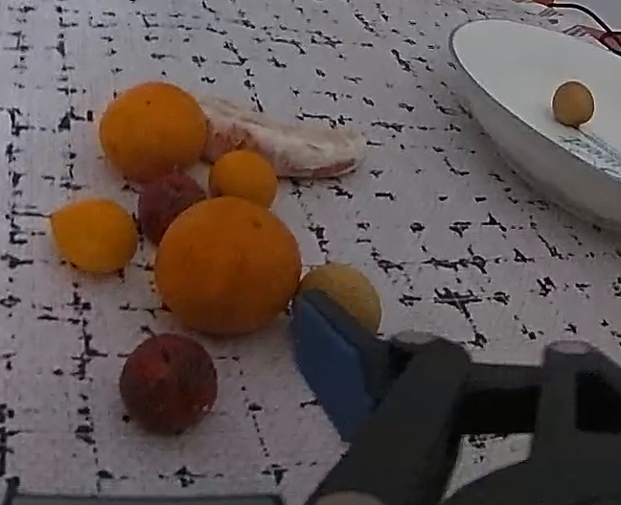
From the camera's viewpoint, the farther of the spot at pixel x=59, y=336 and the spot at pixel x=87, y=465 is the spot at pixel x=59, y=336.
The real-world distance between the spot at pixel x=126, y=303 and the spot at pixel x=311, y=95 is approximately 17.5 centimetres.
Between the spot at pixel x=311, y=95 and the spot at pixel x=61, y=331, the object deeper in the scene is the spot at pixel x=311, y=95.
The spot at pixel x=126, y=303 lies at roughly 21.1 centimetres from the camera.
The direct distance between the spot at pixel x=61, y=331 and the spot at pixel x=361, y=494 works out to 14.5 centimetres.
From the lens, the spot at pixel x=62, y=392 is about 17.8 centimetres away.
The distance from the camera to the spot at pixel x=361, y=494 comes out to 7.0 centimetres.
